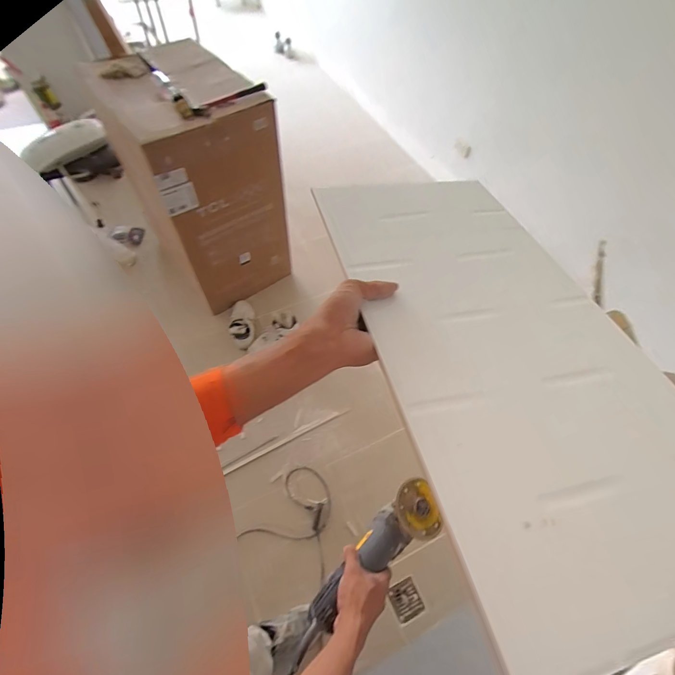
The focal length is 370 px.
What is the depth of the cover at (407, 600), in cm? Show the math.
Edge pixels: (397, 582), (415, 618)
True size: about 14.0 cm
Size in pixels = sqrt((415 - 397)^2 + (618 - 582)^2) = 40 px
Distance = focal length * true size / size in pixels = 370 * 14.0 / 40 = 129.5 cm
